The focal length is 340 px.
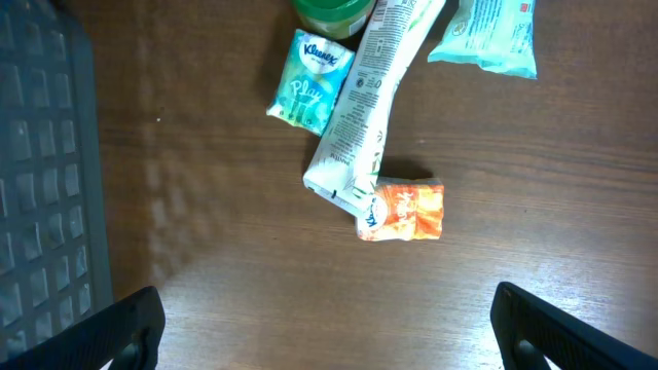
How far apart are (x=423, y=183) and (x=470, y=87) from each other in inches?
3.70

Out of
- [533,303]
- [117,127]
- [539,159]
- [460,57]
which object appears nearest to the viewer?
[533,303]

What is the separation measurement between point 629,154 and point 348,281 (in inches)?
11.01

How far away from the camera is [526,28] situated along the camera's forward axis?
9.41 inches

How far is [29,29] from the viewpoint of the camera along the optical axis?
0.231 meters

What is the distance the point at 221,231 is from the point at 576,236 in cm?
34.0

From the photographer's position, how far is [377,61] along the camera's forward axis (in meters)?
0.252

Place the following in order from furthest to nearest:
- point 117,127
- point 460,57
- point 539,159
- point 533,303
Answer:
point 117,127 > point 539,159 > point 460,57 > point 533,303

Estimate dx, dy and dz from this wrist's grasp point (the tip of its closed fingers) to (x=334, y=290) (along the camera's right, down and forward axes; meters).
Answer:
(0.006, 0.072, 0.242)

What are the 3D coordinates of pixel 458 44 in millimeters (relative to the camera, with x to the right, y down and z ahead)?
(97, -107, 252)

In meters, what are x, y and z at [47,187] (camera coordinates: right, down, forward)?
(-0.215, 0.001, 0.251)

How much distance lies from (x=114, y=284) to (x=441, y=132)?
36.8cm

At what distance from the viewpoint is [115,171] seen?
32.9 cm

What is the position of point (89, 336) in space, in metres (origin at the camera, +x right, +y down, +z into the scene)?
(-0.051, 0.032, 0.070)

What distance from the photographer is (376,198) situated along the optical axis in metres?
0.289

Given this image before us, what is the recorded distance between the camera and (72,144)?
0.913ft

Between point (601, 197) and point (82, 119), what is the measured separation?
47.6cm

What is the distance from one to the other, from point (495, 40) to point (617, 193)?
189 millimetres

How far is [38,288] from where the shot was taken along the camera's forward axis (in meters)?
0.245

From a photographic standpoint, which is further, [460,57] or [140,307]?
[460,57]

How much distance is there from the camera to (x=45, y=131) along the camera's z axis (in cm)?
24.7

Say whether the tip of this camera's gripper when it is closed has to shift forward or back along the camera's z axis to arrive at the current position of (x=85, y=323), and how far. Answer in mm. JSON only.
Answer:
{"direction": "back", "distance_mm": 23}

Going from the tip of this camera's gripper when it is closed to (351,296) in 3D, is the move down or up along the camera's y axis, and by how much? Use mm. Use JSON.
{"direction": "down", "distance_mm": 78}

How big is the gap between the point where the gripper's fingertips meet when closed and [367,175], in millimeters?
180

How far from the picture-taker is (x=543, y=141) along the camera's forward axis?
296 millimetres

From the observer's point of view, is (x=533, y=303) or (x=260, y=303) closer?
(x=533, y=303)

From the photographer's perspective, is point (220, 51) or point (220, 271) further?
point (220, 271)
